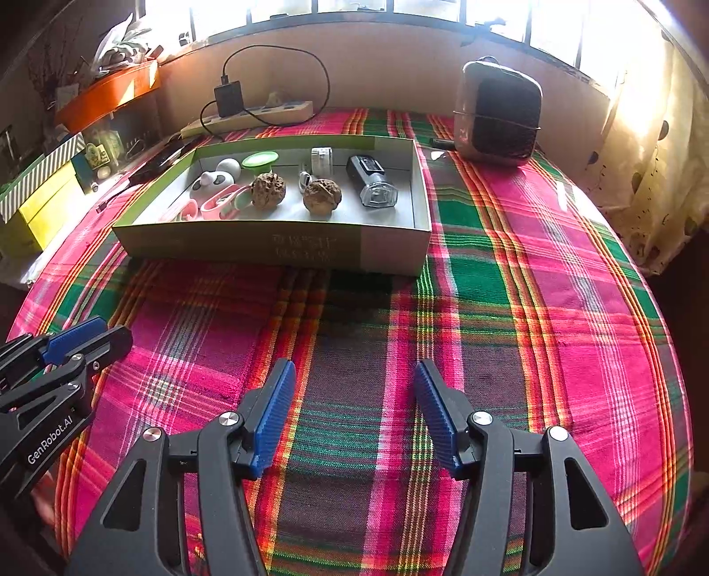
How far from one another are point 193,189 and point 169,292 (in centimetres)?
11.2

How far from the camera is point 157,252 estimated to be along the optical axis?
0.558 ft

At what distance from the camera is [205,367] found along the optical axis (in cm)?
12.5

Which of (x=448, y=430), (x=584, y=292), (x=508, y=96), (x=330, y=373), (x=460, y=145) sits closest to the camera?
(x=448, y=430)

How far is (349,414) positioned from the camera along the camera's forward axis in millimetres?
113

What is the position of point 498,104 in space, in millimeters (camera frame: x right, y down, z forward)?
(164, -217, 217)

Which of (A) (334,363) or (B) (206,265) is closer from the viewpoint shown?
(A) (334,363)

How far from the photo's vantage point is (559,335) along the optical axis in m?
0.13

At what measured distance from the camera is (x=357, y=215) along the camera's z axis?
199mm

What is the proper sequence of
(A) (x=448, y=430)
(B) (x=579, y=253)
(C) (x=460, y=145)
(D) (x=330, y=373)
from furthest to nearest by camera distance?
(C) (x=460, y=145) → (B) (x=579, y=253) → (D) (x=330, y=373) → (A) (x=448, y=430)

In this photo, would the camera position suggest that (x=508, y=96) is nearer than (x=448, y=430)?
No

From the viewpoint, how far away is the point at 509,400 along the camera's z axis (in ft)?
0.37

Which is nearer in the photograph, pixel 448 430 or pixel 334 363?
pixel 448 430

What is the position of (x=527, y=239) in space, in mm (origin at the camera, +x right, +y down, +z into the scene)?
(145, -48, 190)

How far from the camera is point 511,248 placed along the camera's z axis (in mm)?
179

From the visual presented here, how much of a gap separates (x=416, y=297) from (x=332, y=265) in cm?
5.3

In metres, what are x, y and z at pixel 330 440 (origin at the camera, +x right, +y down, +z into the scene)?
(-0.009, 0.061, 0.106)

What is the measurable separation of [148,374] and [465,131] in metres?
0.37

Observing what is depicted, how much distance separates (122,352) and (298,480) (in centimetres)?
12.9

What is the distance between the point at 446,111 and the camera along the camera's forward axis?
1.414ft

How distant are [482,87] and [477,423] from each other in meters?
0.32

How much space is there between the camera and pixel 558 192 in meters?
0.26

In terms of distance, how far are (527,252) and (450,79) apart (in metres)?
0.43
